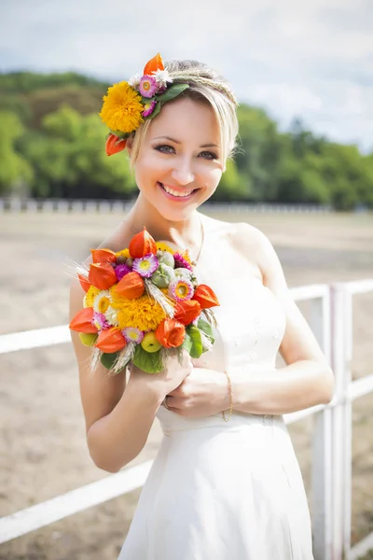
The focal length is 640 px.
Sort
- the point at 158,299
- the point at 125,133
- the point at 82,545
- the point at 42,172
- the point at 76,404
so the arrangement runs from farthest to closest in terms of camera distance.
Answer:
the point at 42,172, the point at 76,404, the point at 82,545, the point at 125,133, the point at 158,299

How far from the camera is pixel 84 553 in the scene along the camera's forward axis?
3891 millimetres

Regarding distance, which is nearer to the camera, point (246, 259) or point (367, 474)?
point (246, 259)

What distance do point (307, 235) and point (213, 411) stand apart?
43.1 m

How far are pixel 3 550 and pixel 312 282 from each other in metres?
17.0

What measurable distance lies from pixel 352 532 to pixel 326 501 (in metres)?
1.02

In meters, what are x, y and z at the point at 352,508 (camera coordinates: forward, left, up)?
(4.16, -1.07, -1.48)

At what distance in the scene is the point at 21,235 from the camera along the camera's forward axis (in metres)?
32.8

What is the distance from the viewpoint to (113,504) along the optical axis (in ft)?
15.0

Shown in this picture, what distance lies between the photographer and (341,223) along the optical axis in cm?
6600

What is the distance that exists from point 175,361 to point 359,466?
4.13 metres

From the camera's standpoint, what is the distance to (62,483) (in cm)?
511

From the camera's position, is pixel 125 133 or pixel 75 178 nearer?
pixel 125 133

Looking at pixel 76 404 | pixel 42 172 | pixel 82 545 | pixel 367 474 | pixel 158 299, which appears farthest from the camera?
pixel 42 172

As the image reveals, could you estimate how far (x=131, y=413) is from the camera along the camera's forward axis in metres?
1.40

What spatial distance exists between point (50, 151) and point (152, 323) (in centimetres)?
7242

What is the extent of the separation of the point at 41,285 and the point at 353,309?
29.4ft

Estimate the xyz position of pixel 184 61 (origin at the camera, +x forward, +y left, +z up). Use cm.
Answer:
(165, 1, 56)

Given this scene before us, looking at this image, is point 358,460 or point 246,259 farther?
point 358,460

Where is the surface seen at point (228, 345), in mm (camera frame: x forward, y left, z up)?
(1646, -109, -169)

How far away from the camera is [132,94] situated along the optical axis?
1581 millimetres

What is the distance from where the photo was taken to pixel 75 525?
14.0ft

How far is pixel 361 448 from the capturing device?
5477 millimetres
